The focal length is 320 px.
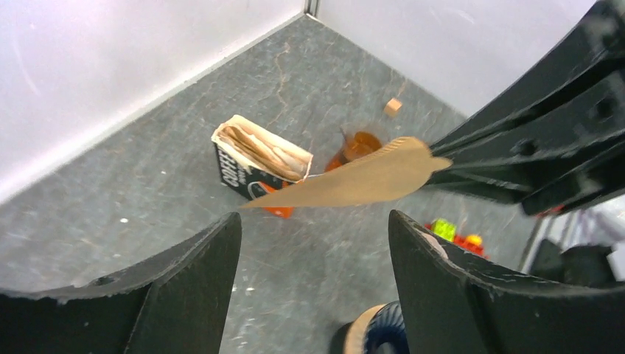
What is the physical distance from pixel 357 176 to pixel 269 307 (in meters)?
0.364

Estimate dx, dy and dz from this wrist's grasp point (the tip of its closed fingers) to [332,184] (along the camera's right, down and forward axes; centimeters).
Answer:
(1.0, -1.5, 2.3)

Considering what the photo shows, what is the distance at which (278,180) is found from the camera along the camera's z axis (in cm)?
43.4

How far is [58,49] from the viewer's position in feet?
1.448

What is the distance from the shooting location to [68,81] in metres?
0.478

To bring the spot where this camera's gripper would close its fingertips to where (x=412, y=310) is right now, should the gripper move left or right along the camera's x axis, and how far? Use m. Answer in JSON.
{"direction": "right", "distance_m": 0.035}

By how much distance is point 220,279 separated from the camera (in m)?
0.116

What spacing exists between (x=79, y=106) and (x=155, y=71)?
14.2cm

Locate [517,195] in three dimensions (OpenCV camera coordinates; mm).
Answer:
(120, 11, 190)

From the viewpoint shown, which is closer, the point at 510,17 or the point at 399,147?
the point at 399,147

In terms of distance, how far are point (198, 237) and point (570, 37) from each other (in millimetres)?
169

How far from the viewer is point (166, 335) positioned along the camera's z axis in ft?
0.247

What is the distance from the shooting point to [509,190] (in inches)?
7.53

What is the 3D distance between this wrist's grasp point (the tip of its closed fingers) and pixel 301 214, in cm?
40.0

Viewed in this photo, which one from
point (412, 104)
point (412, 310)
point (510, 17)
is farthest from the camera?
point (412, 104)

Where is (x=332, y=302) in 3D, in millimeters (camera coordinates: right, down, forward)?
(23, 190, 485)

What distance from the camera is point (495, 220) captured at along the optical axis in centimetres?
60.4

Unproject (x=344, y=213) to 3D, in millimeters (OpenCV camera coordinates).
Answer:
(47, 62, 561)

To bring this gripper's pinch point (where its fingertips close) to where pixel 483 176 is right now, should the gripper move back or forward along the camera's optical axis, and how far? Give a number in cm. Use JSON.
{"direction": "forward", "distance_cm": 2.9}

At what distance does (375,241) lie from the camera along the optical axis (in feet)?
1.787

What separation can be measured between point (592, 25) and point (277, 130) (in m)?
0.534

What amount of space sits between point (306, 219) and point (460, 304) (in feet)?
1.555

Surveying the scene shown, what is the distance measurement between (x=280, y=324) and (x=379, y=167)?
0.369 metres

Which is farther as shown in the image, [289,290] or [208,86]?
[208,86]

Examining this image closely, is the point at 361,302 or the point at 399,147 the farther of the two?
the point at 361,302

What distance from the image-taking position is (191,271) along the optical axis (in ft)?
0.295

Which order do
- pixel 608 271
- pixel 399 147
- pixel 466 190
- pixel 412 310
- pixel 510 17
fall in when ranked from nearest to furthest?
pixel 412 310, pixel 399 147, pixel 466 190, pixel 608 271, pixel 510 17
